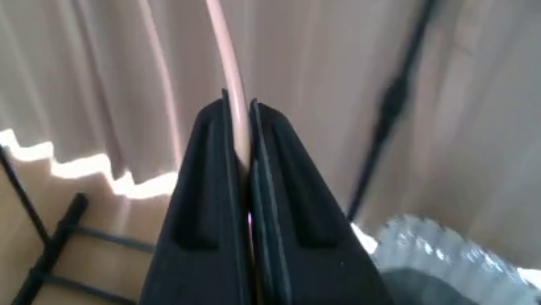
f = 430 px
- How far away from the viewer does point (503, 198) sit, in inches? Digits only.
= 47.7
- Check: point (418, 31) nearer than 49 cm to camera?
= no
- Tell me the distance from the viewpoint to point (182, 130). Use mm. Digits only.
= 1075
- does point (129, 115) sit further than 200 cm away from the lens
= no
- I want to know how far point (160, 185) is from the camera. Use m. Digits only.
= 1.294
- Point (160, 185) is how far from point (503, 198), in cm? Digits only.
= 94.7
